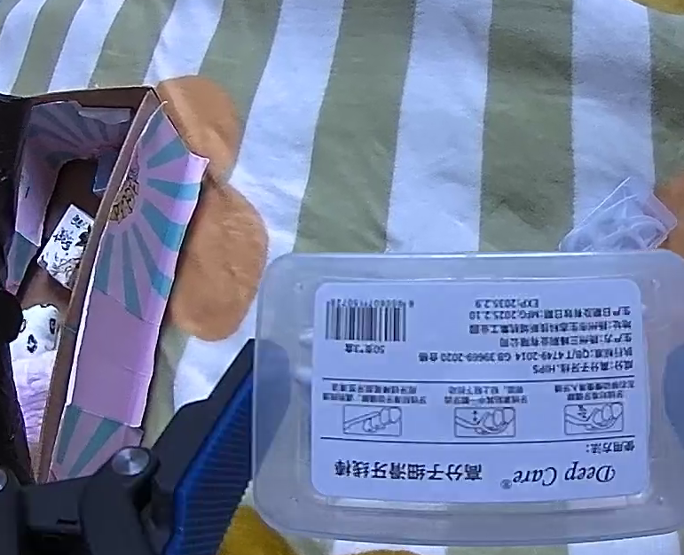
1. If I'm looking through this camera, how far away is the white label @ [477, 386]? (in centimetres) Return JSON.
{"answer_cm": 9.0}
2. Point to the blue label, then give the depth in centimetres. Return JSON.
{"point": null, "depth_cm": null}
